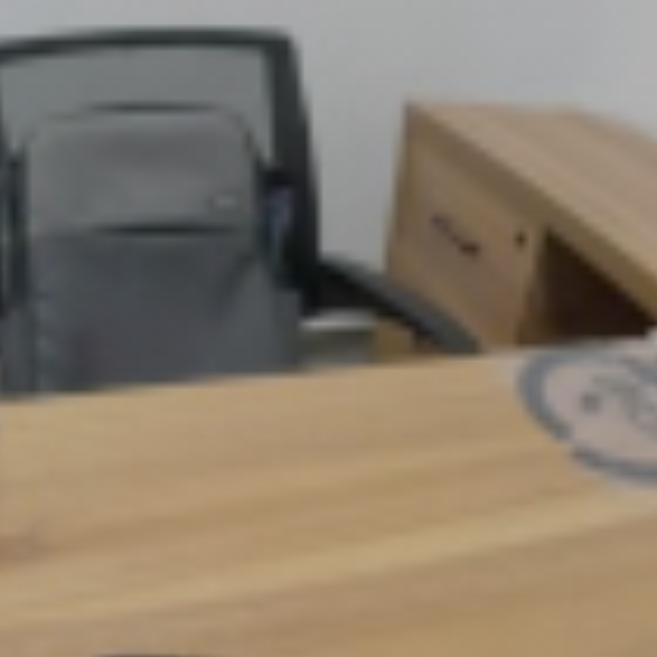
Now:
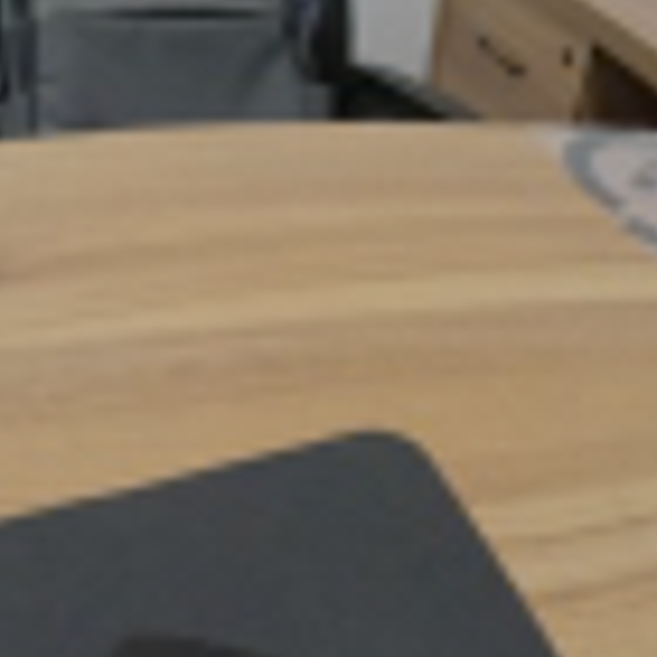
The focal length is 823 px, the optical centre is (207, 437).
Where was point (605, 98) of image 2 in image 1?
[557, 282]
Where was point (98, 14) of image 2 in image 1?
[87, 231]
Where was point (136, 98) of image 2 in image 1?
[124, 314]
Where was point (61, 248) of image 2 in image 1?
[91, 520]
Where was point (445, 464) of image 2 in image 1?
out of view
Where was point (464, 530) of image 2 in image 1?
out of view
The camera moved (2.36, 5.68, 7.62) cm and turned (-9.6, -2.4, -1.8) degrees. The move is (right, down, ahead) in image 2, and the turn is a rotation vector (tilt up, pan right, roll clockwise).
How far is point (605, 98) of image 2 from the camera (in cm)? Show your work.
Match in image 1: (557, 282)
Lens distortion: too large to triangulate
Depth by eye ≈ 85.6 cm
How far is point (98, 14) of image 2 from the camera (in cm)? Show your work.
Match in image 1: (87, 231)
Lens distortion: too large to triangulate
Depth by eye ≈ 73.3 cm
